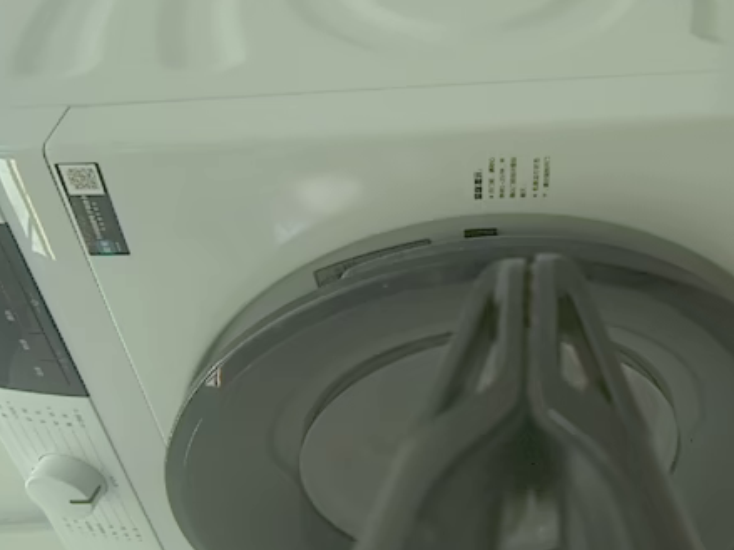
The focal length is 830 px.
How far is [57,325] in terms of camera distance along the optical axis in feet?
1.651

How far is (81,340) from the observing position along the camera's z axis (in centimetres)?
50.9

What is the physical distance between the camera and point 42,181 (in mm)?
429

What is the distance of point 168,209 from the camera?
0.428 meters

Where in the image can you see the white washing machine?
[642,129]

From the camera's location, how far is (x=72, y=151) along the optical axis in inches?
16.34

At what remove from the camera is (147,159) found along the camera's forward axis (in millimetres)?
410
